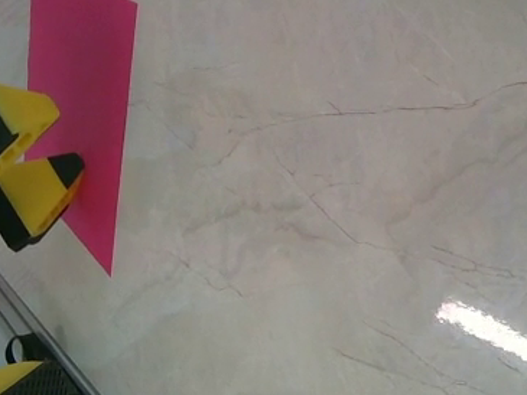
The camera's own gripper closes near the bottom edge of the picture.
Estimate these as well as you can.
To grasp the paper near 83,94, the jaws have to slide left.
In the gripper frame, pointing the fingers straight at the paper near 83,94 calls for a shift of 18.5 cm left and 5.5 cm down.
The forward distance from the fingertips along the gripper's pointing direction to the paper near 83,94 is 32.1 cm.
